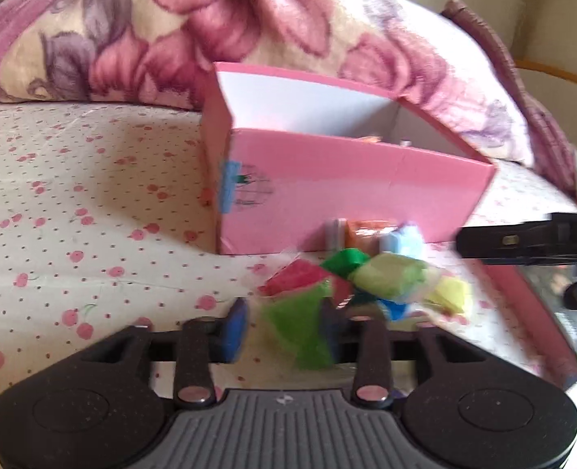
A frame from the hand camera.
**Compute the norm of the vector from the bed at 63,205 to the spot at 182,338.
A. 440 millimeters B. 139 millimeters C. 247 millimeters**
C

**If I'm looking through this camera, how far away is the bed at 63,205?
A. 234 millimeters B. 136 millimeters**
A

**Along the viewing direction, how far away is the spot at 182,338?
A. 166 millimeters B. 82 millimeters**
B

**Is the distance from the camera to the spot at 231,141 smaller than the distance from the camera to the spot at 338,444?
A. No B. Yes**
A

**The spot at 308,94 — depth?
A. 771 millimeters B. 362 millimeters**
B

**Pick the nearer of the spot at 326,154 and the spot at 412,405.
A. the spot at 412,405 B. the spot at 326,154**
A

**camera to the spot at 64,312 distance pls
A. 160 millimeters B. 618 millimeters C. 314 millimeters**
A

